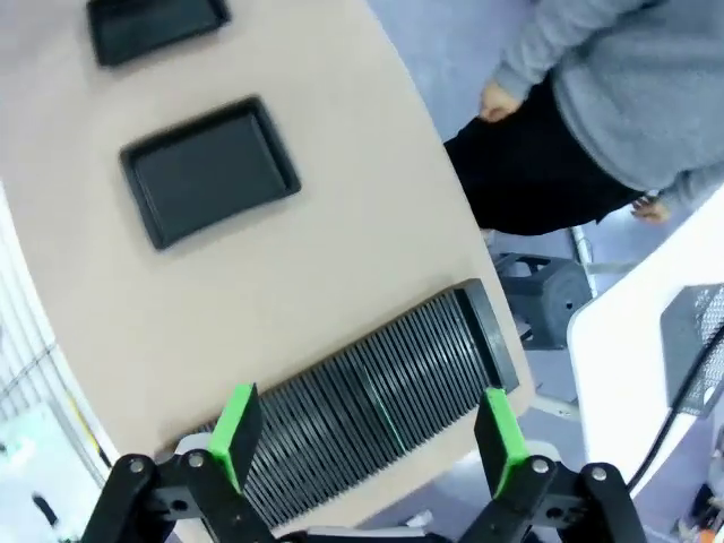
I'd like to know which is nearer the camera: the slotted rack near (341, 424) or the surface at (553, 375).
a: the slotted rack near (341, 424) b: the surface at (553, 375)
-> a
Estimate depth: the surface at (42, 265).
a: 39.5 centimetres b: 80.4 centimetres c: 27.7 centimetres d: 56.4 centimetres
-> a
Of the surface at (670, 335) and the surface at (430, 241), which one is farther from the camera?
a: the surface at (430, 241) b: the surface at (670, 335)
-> b
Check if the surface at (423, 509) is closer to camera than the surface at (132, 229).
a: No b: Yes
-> a
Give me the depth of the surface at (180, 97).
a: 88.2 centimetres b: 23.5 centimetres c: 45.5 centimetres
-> c
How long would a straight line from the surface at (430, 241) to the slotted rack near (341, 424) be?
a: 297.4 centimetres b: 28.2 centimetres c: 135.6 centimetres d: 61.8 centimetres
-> b
